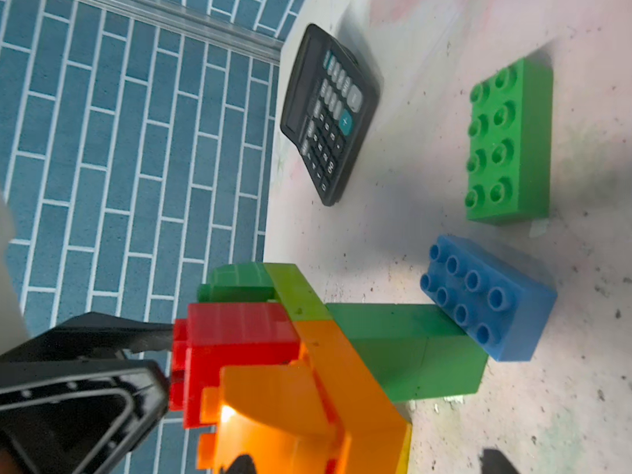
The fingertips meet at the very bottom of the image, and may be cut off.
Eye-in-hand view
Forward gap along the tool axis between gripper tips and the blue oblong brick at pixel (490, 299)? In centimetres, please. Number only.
7.4
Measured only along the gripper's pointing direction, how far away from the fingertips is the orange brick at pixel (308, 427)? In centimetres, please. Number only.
1.1
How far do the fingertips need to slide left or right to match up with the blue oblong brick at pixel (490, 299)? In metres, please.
0.053 right
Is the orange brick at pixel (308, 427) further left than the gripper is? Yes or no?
Yes
